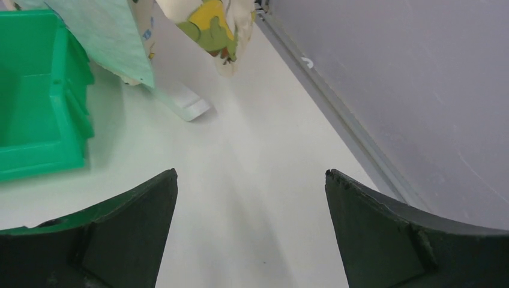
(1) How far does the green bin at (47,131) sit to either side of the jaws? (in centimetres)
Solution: left 22.0
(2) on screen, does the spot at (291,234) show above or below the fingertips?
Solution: below
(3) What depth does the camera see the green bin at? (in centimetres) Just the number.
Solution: 27.6
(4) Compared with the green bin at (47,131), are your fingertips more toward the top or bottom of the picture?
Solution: bottom
